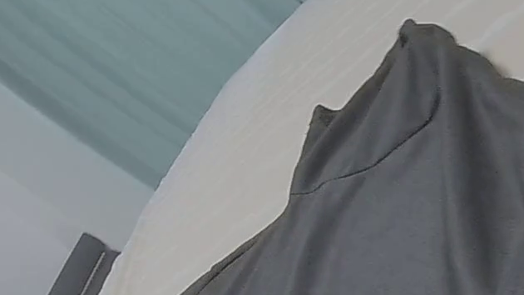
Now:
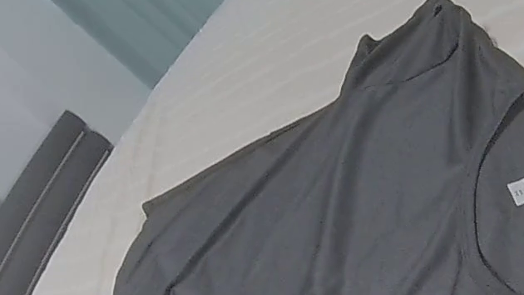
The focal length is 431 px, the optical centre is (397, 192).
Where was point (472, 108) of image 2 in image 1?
[482, 199]
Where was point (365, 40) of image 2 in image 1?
[319, 113]
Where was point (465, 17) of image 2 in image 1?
[445, 40]
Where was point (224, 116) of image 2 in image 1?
[186, 238]
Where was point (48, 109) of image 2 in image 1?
[66, 233]
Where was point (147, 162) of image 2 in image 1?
out of view
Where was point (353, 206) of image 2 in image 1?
out of view
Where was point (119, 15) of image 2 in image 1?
[122, 130]
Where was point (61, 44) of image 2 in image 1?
[70, 167]
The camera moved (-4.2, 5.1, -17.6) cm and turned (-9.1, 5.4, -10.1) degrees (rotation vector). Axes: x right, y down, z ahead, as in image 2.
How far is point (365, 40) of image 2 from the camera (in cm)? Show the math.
Match in image 1: (319, 113)
Lens distortion: small
Corrected for the turn = (319, 113) rotated by (9.1, -5.4, 10.1) degrees = (294, 20)
Shift in x = 294 - 365 = -71 px
Pixels from centre = 294 - 397 = -103 px
Depth = (focal length * move right - pixels from centre * move ahead) / shift = (431 * (-4.2) - (-103) * (-17.6)) / (-71) = (-1810.2 - 1812.8) / (-71) = -3623 / (-71) = 51.0 cm
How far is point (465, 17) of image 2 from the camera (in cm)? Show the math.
Match in image 1: (445, 40)
Lens distortion: too large to triangulate
Depth by eye ≈ 40.1 cm
